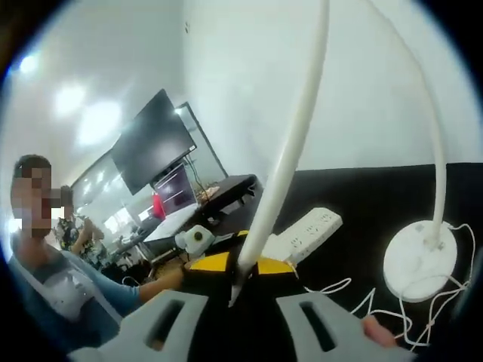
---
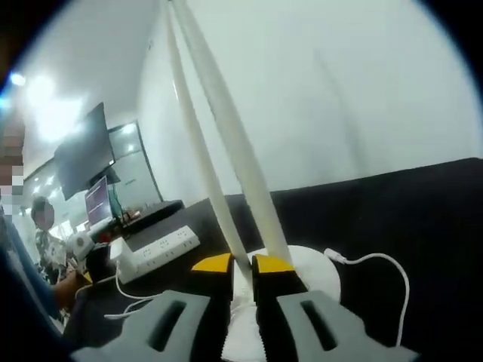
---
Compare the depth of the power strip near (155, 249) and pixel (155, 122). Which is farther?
Pixel (155, 122)
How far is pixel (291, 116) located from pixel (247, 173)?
33.6 cm
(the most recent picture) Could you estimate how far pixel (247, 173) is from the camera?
10.7 cm
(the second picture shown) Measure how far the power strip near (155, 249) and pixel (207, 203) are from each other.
46.6 cm
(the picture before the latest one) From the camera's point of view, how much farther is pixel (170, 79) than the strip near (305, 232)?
154.2 cm
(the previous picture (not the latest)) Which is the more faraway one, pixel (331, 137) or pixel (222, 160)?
Pixel (222, 160)
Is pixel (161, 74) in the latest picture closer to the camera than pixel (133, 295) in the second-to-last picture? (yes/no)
No
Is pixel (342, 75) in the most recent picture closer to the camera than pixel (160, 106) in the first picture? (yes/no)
Yes
